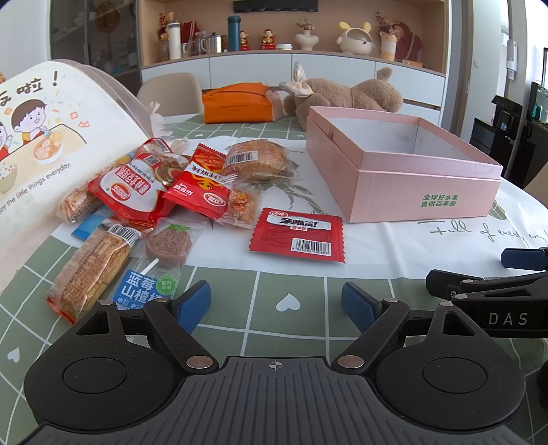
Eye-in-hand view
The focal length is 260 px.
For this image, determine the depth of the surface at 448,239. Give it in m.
It's 0.201 m away.
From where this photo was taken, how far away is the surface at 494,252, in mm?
Its depth is about 184 mm.
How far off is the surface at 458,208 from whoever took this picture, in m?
It's roughly 0.222 m from the lens.
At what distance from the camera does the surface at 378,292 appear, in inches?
It's about 6.3 in away.
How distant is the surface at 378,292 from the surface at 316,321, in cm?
Straight line: 5.0 cm.
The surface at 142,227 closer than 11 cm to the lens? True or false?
false
